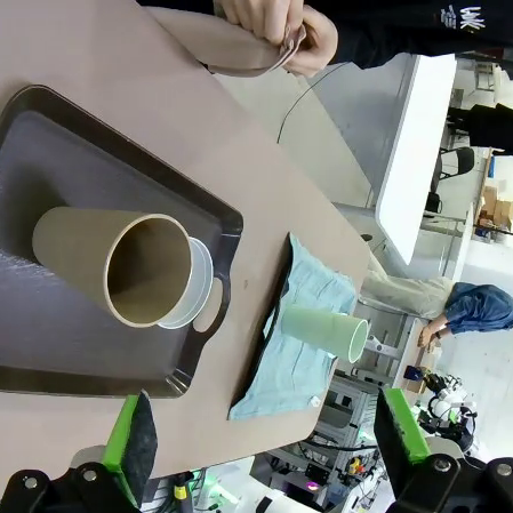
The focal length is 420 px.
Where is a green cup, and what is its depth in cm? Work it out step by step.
Pixel: (338, 334)
Edge pixels: (318, 347), (329, 312)
Size in pixels = √((329 − 318)² + (347 − 312)²) = 37 px
True size ≈ 7.2 cm
Depth = focal length × true size / size in pixels = 420 × 7.2 / 37 = 81.7 cm
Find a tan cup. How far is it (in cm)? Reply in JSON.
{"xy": [127, 259], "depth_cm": 37.3}
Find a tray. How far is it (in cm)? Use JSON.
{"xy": [18, 331], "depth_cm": 36.4}
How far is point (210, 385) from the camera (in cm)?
68.9
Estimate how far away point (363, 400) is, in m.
2.751
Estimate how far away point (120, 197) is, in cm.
44.3
